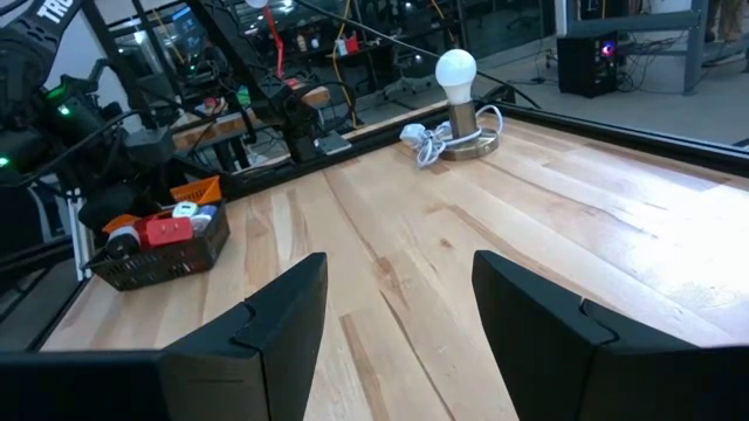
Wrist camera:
The white bulb @ (457, 63) has a width of 2.2 inches.
Along its longest axis, the white bulb @ (457, 63) measures 3.2 inches.
